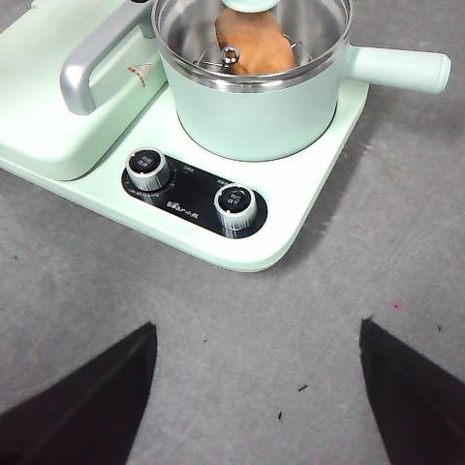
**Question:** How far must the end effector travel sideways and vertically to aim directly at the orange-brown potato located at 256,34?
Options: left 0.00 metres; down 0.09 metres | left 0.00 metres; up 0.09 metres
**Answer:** left 0.00 metres; up 0.09 metres

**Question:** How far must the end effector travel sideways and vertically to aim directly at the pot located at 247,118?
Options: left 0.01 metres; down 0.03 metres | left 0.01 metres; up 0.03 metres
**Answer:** left 0.01 metres; up 0.03 metres

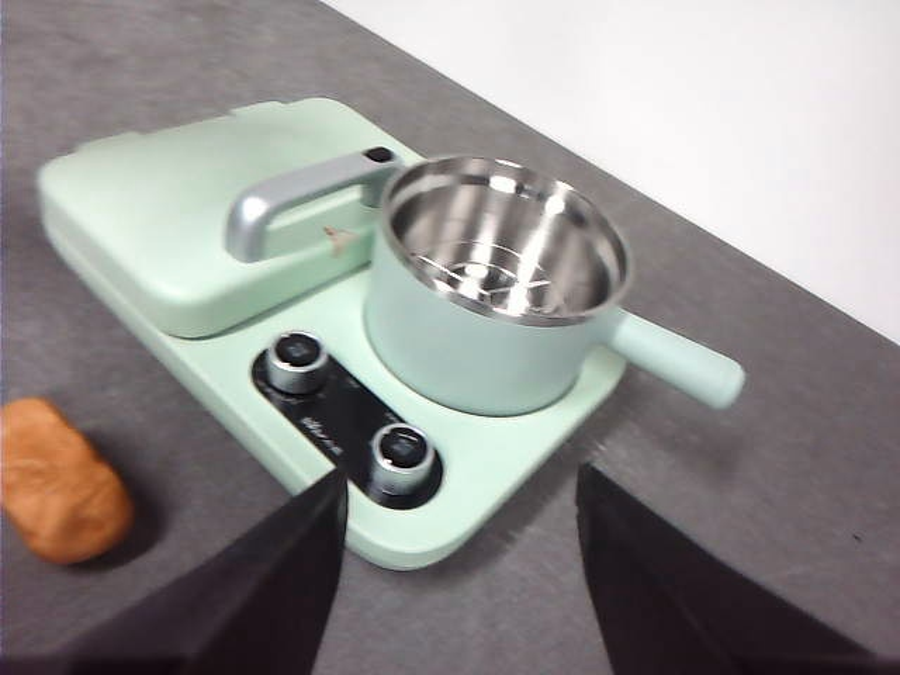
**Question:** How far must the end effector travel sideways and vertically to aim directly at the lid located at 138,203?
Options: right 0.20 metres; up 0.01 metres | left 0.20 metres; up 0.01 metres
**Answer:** left 0.20 metres; up 0.01 metres

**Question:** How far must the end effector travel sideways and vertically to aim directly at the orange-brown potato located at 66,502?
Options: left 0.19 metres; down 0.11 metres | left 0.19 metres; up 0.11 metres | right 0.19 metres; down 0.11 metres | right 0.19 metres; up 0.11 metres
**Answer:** left 0.19 metres; down 0.11 metres

